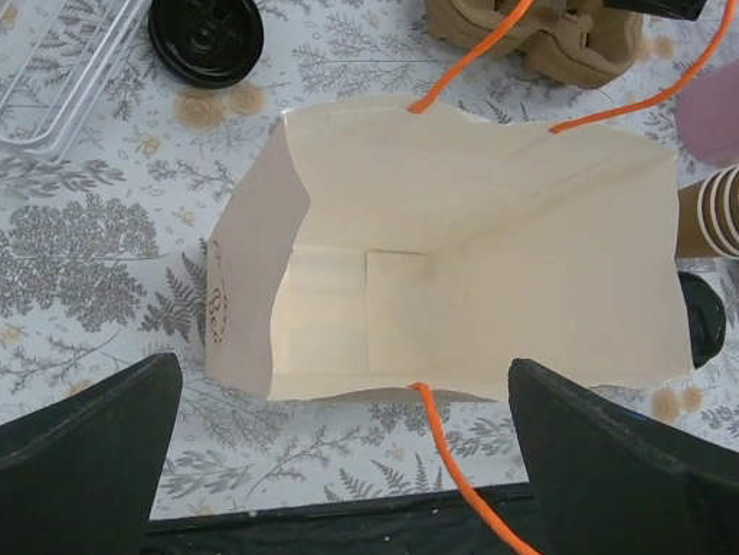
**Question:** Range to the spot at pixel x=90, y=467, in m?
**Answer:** 0.096 m.

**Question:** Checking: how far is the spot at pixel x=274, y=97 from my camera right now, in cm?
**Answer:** 49.9 cm.

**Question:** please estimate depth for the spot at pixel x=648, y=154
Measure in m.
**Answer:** 0.290 m.

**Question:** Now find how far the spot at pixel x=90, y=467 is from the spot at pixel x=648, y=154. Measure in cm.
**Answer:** 28.8 cm.

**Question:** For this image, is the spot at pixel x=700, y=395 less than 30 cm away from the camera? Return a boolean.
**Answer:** False

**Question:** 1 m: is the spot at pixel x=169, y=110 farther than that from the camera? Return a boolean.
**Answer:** False

